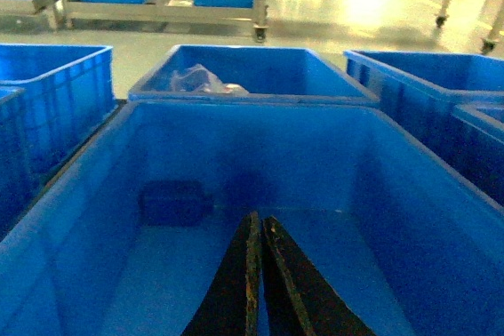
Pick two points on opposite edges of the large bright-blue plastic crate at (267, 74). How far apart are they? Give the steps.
True size ≈ 34.0 cm
Endpoints: (149, 72), (349, 77)
Size in pixels = √((349 − 149)² + (77 − 72)²) = 200 px
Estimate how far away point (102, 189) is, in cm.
32.3
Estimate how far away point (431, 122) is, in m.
0.524
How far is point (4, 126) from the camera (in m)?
0.453
